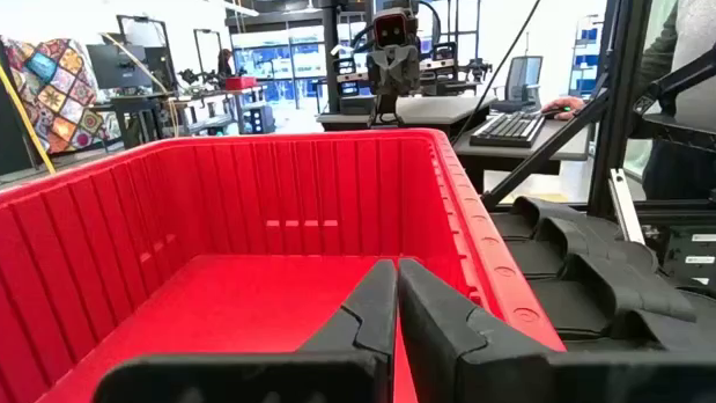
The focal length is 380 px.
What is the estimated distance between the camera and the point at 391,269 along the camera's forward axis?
9.6 cm

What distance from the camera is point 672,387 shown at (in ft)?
0.118

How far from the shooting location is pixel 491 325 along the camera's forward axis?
66mm

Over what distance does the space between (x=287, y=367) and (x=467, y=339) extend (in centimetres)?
3.7

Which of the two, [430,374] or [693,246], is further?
[693,246]

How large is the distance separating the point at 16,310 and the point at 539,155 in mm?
774

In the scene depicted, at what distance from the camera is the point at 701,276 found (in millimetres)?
746

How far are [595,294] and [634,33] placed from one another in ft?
1.459

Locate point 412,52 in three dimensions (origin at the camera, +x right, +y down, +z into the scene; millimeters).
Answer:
(77, -210, 530)

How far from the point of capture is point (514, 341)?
0.061 metres

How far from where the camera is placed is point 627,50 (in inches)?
24.01

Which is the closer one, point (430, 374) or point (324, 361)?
point (324, 361)

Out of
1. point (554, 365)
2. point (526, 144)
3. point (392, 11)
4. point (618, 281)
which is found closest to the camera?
point (554, 365)

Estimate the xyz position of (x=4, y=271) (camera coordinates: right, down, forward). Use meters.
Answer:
(-0.313, 0.062, 0.327)

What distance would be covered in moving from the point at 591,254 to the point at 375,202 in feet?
0.920

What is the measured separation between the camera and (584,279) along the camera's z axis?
1.504 feet

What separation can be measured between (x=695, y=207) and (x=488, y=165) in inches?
19.38

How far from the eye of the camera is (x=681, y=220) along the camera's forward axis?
0.720 m

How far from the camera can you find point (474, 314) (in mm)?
70

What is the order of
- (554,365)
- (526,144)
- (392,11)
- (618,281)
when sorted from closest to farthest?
(554,365) → (618,281) → (392,11) → (526,144)

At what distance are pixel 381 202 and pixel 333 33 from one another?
1016mm

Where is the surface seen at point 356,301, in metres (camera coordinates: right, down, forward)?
(0.000, 0.020, 0.076)

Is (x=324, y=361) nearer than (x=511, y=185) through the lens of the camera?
Yes
